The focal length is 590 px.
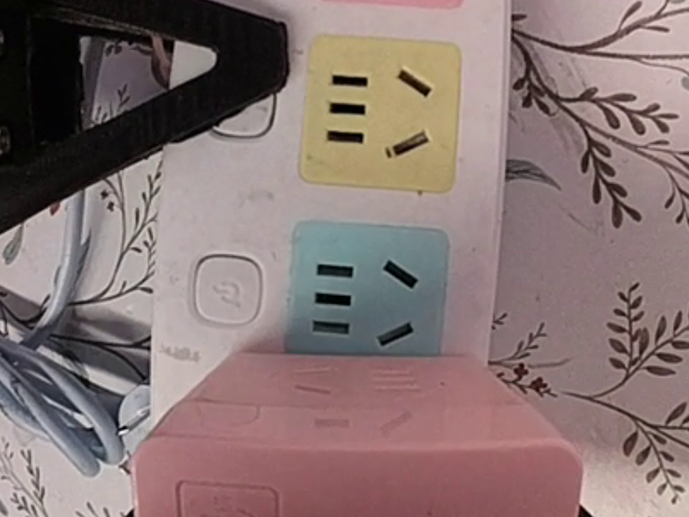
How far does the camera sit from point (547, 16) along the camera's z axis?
0.515 feet

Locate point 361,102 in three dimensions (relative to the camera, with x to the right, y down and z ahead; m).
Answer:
(0.004, -0.034, 0.125)

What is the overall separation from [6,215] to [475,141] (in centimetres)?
10.0

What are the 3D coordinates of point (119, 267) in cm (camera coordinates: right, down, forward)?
(-8.7, 0.4, 21.6)

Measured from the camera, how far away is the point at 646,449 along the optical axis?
0.465 feet

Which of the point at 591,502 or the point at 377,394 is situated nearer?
the point at 377,394

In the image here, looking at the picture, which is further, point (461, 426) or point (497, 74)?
point (497, 74)

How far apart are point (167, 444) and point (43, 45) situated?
11.4 cm

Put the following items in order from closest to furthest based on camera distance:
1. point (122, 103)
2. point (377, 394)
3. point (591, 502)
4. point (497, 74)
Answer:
point (377, 394), point (497, 74), point (591, 502), point (122, 103)

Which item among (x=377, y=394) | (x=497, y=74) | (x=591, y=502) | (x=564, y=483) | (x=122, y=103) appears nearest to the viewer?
(x=564, y=483)

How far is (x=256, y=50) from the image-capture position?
0.392ft

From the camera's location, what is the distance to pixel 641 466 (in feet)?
0.465

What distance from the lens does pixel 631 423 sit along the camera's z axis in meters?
0.144

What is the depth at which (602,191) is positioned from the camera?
0.150 m

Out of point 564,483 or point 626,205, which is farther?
point 626,205

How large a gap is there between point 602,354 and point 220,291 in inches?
4.00

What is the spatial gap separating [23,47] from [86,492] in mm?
189

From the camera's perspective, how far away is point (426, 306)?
12.8 centimetres

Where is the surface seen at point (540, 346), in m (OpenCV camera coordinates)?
(0.054, 0.025, 0.155)

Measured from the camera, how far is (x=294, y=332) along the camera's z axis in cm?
13.0

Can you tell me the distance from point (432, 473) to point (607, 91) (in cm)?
12.7

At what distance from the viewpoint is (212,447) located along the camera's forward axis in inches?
2.67

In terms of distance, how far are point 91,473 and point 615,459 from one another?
0.164 meters
